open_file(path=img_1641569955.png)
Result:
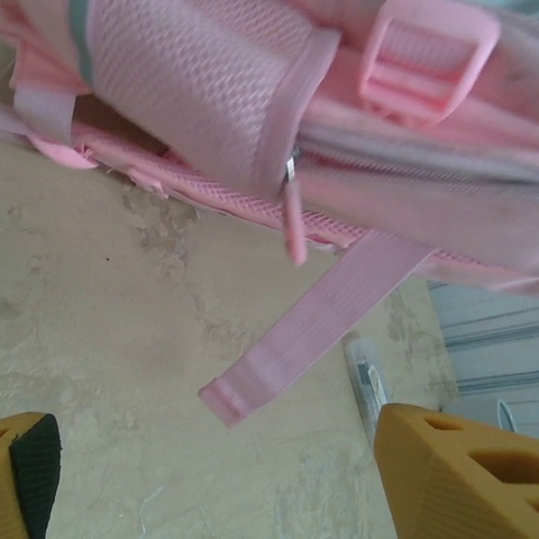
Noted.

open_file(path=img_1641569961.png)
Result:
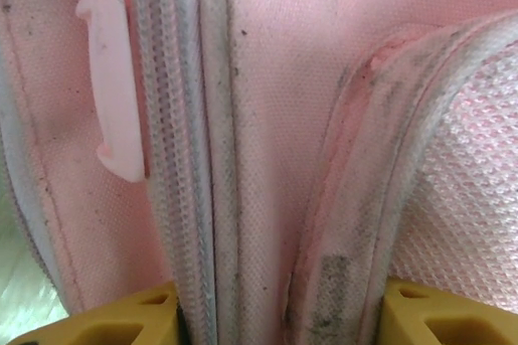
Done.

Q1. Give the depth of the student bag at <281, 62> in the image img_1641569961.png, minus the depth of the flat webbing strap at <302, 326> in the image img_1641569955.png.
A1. -96 mm

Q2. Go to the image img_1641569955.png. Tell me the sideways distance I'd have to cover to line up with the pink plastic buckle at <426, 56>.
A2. right by 65 mm

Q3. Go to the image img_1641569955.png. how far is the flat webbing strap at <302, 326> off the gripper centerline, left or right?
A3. right by 38 mm

